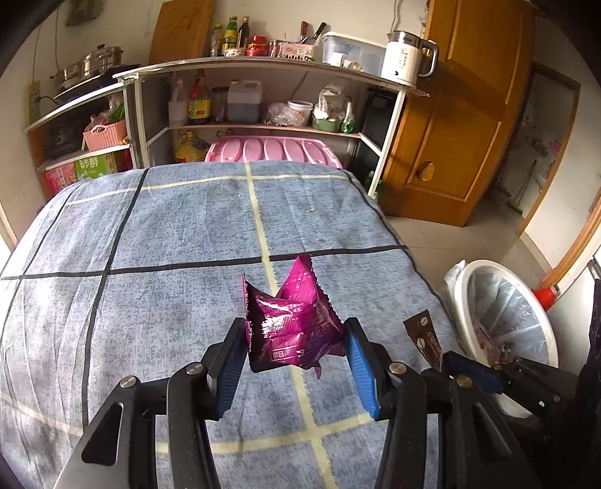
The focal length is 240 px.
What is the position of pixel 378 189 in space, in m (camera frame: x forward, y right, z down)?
(1.084, 0.379, -0.271)

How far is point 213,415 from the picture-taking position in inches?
2.33

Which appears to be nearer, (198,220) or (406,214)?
(198,220)

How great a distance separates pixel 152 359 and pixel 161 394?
93 mm

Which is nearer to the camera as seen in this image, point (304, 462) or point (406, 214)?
point (304, 462)

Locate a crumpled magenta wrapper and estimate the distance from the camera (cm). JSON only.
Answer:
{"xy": [294, 323], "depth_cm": 9.9}

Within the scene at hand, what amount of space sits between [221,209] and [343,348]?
0.21 meters

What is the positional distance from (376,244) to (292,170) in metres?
0.18

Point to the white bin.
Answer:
(501, 311)

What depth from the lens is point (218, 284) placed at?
0.19m

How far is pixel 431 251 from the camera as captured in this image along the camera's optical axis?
3.715 feet

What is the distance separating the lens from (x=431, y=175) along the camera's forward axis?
1.12 metres

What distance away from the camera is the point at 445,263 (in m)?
1.08

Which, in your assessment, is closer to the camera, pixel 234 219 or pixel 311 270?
pixel 311 270

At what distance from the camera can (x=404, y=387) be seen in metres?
0.06

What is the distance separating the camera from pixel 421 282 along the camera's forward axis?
8.88 inches

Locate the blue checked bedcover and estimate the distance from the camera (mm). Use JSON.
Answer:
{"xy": [166, 230], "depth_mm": 229}

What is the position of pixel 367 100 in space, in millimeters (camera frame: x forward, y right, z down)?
(1073, 366, -795)

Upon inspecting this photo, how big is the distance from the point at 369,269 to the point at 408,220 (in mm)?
1236

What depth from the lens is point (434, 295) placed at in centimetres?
21.3
